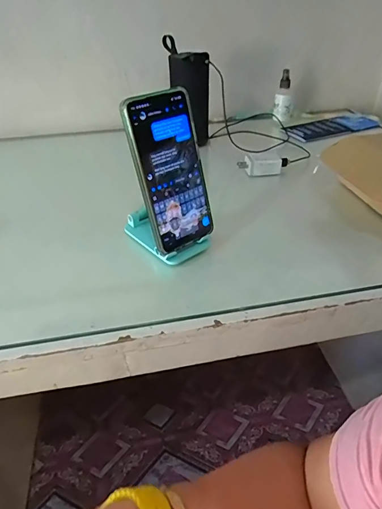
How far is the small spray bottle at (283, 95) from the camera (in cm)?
81.0
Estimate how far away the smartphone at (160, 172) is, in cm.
40.0
